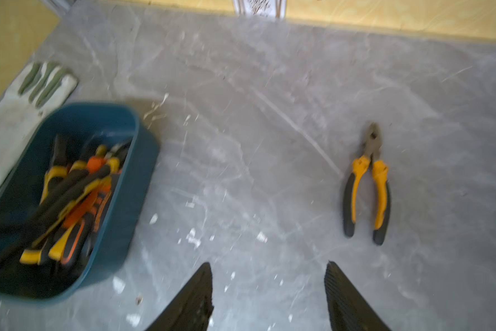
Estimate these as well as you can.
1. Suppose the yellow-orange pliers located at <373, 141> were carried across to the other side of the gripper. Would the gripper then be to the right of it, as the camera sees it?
yes
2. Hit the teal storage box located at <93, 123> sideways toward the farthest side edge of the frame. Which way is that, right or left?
right
